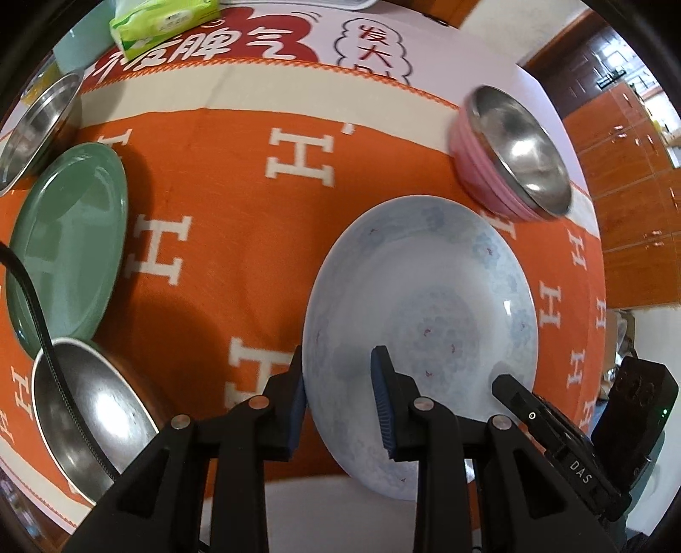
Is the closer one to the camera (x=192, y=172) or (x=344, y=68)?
(x=192, y=172)

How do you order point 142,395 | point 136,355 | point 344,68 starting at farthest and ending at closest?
point 344,68
point 136,355
point 142,395

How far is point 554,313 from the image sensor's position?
20.3 cm

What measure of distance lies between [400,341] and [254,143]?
163 mm

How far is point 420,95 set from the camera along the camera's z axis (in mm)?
197

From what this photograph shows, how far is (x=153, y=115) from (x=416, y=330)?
0.264 metres

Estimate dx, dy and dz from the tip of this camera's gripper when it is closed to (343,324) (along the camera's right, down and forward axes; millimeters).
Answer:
(3, -17, 1)

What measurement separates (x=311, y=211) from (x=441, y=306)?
0.101m

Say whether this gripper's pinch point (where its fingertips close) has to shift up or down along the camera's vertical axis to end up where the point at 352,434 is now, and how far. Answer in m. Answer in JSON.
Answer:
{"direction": "down", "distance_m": 0.035}

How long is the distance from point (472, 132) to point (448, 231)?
0.231 ft

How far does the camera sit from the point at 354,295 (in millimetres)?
136

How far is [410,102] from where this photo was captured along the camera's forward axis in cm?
19.2

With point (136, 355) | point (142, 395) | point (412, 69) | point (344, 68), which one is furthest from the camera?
point (412, 69)

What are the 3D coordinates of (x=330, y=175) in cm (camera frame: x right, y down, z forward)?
(-0.6, -7.6, 16.6)

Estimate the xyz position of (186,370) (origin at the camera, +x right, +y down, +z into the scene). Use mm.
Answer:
(-92, 50, 133)

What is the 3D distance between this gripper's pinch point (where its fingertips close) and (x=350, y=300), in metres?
0.029

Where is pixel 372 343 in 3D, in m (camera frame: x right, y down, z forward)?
(0.018, 0.030, 0.138)

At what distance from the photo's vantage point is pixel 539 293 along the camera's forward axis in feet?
0.653

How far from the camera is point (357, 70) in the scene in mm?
186

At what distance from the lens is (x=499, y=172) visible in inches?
5.03

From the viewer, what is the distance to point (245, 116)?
0.158 meters

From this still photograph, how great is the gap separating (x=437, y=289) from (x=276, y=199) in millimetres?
116

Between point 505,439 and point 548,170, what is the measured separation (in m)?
0.224

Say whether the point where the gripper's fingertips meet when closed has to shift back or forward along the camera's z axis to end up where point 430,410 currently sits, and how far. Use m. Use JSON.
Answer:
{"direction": "back", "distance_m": 0.058}

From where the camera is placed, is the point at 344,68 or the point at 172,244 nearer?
the point at 172,244

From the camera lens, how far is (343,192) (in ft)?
0.546
